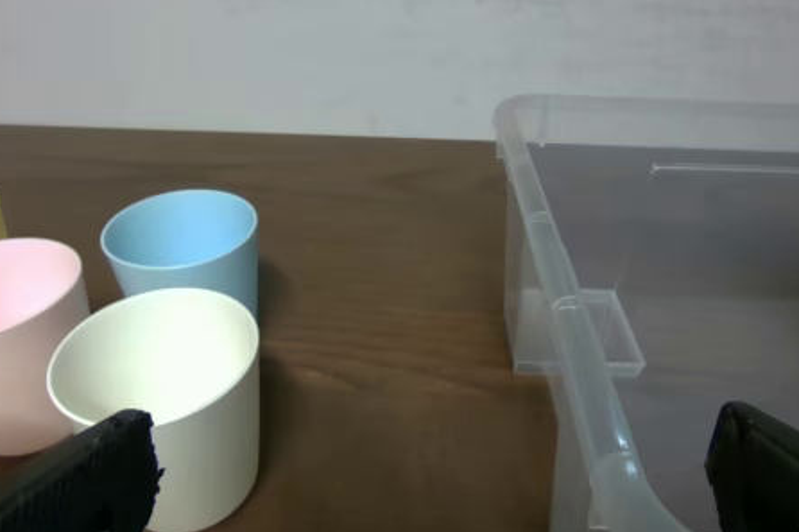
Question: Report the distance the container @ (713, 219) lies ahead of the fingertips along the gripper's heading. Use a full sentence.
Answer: Counting only the direction the gripper points, the container @ (713, 219) is ahead of the jaw tips by 253 mm.

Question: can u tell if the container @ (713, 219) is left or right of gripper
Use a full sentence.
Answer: Aligning the TCP with the container @ (713, 219) requires a shift to the right.

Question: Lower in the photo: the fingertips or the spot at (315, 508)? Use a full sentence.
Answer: In the photo, the spot at (315, 508) appears lower than the fingertips.

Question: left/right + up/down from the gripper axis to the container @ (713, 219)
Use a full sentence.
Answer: In gripper coordinates, pointing the fingers straight at the container @ (713, 219) calls for a shift of 180 mm to the right and 77 mm down.

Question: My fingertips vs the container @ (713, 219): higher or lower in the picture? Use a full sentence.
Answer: The fingertips are lower in the picture.

